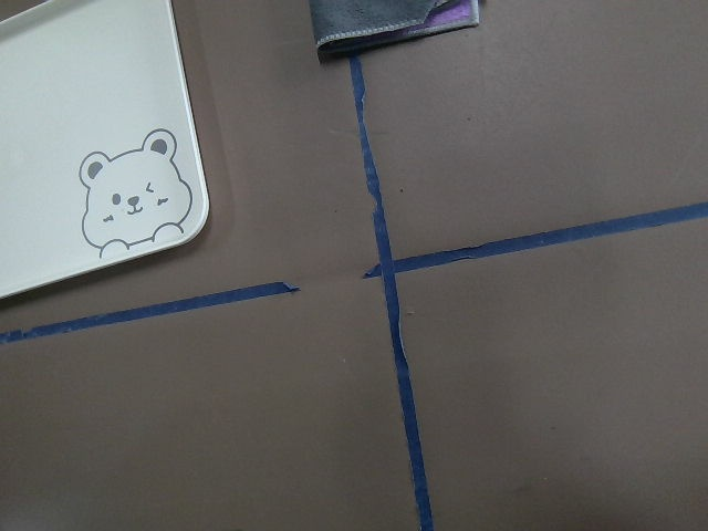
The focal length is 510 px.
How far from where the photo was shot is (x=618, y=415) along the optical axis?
13.70 inches

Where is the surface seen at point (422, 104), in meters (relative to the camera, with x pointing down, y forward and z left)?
(-0.125, 0.400, -0.052)

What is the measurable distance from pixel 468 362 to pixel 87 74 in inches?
16.92

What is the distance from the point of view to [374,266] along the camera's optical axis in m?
0.40

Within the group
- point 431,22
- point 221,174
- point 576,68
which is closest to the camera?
point 576,68

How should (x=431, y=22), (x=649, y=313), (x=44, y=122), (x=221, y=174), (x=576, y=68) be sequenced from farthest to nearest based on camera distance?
(x=44, y=122) → (x=221, y=174) → (x=431, y=22) → (x=576, y=68) → (x=649, y=313)

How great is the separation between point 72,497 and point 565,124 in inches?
20.00

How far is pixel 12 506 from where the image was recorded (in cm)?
45.8

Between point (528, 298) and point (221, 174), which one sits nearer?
point (528, 298)

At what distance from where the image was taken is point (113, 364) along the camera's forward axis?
0.45 meters

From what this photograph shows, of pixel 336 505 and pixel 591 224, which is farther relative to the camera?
pixel 336 505

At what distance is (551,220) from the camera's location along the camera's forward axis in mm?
369

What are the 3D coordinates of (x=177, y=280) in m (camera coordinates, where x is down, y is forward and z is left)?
(0.014, 0.437, 0.152)

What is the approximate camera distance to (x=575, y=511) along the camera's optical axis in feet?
1.15

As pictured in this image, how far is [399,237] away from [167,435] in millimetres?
254

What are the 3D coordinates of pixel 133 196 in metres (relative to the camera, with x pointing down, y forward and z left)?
(-0.060, 0.454, 0.197)

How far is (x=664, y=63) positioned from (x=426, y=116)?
0.17 m

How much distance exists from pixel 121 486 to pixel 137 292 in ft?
0.54

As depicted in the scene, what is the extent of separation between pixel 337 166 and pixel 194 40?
182 mm

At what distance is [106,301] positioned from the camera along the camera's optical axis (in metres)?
0.45

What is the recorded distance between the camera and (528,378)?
364mm

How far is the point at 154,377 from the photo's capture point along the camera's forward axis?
1.427ft

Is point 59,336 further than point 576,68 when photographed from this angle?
Yes
